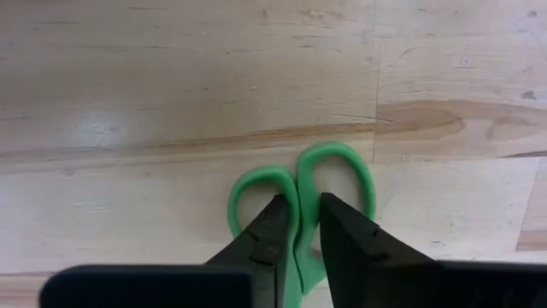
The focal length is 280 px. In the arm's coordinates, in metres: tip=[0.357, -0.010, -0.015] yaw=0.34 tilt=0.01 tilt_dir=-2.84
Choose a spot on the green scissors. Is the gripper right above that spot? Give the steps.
Green scissors: at (301, 201)
Spot straight below the gripper: (301, 205)
Gap right in the image ≈ 0.000 m
Gap up in the image ≈ 0.003 m
Image right, in the arm's axes = (cos(yaw), sin(yaw)) = (cos(0.34), sin(0.34)) = (0.943, 0.333)
Image up, in the arm's axes = (-sin(yaw), cos(yaw)) = (-0.333, 0.943)
Move = gap right × image right + gap up × image up = 0.000 × (0.943, 0.333) + 0.003 × (-0.333, 0.943) = (-0.001, 0.003) m
New position = tip + move = (0.357, -0.010) + (-0.001, 0.003) = (0.356, -0.007) m
Length of the move = √((-0.001)² + 0.003²) = 0.003 m
Lined up (within 0.02 m)? 0.003 < 0.02, so yes
